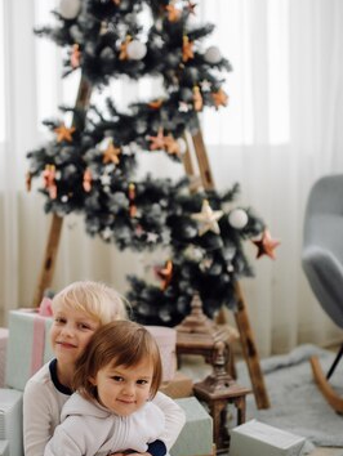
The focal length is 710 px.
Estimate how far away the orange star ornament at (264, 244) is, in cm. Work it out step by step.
Opposite edges: (266, 229), (266, 257)
Actual size ≈ 10.4 cm
Size in the image = 257 − 229 = 28 px
Depth = focal length × actual size / size in the image = 710 × 10.4 / 28 = 263.7 cm
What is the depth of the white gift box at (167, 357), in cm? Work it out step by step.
Opposite edges: (153, 326), (170, 380)
Actual size ≈ 18.1 cm
Size in the image = √((170 − 153)² + (380 − 326)²) = 57 px
Depth = focal length × actual size / size in the image = 710 × 18.1 / 57 = 225.5 cm
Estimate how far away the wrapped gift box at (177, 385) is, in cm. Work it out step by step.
Opposite edges: (161, 385), (193, 385)
Actual size ≈ 9.9 cm
Size in the image = 193 − 161 = 32 px
Depth = focal length × actual size / size in the image = 710 × 9.9 / 32 = 219.7 cm
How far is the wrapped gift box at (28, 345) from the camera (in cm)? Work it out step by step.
Opposite edges: (26, 309), (22, 391)
Actual size ≈ 24.8 cm
Size in the image = √((26 − 22)² + (391 − 309)²) = 82 px
Depth = focal length × actual size / size in the image = 710 × 24.8 / 82 = 214.7 cm
